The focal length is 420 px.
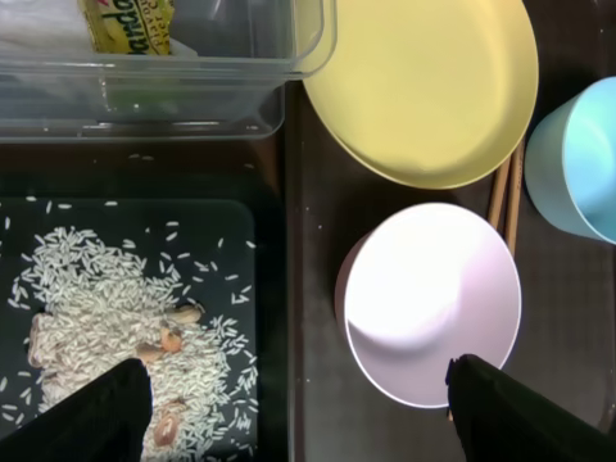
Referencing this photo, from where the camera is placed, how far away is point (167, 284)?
0.241m

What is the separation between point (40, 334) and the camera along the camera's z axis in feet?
0.718

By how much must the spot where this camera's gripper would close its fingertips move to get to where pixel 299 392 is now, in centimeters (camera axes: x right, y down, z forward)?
(-0.2, 6.8, 16.9)

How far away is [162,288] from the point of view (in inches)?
9.45

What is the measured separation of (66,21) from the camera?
0.199 m

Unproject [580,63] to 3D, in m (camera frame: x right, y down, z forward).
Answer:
(0.223, -0.137, 0.345)

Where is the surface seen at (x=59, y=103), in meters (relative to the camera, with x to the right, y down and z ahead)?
(-0.129, -0.066, 0.210)

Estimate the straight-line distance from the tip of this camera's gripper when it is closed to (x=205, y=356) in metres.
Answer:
0.167

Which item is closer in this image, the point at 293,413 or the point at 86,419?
the point at 86,419

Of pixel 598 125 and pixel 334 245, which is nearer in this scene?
pixel 334 245

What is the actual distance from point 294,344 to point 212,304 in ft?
0.190

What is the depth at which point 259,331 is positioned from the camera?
258mm

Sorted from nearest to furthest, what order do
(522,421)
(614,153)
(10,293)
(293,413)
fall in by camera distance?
1. (522,421)
2. (10,293)
3. (293,413)
4. (614,153)

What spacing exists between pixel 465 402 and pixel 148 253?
0.196 meters

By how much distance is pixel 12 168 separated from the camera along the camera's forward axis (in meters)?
0.216

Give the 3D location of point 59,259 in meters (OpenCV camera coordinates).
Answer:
(-0.137, 0.016, 0.224)

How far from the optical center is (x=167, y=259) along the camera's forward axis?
24.2 cm

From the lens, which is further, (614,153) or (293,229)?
(614,153)

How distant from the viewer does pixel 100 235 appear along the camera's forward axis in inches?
9.09

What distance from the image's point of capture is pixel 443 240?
28.2cm

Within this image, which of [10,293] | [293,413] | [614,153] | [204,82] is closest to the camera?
[204,82]

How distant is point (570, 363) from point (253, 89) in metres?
0.321

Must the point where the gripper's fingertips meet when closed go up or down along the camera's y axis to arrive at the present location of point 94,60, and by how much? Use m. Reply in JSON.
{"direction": "up", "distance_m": 0.093}

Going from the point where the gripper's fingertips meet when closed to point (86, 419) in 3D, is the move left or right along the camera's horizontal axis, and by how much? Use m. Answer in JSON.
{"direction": "left", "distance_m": 0.033}

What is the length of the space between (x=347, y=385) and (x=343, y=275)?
0.249 feet

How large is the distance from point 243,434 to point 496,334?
0.571ft

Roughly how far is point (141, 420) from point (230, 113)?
192mm
